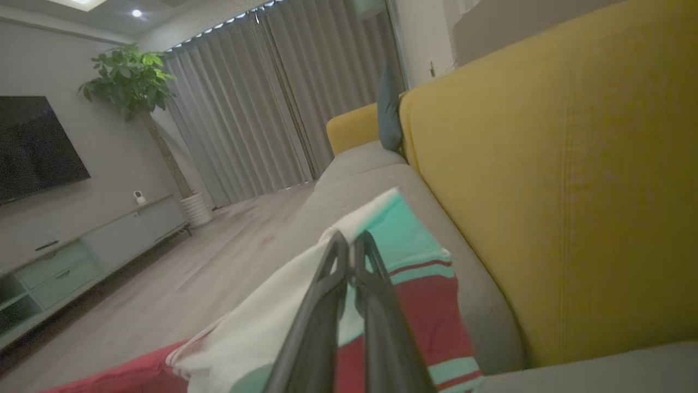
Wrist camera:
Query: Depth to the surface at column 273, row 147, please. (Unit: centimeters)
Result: approximately 363.6 cm
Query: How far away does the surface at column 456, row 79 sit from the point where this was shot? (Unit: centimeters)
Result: approximately 61.9 cm
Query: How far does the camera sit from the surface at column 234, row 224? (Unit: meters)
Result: approximately 2.782 m
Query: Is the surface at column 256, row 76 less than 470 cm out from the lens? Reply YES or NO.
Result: YES
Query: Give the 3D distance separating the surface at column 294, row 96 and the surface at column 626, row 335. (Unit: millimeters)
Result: approximately 3669 mm
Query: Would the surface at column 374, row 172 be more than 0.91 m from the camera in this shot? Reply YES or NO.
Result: YES
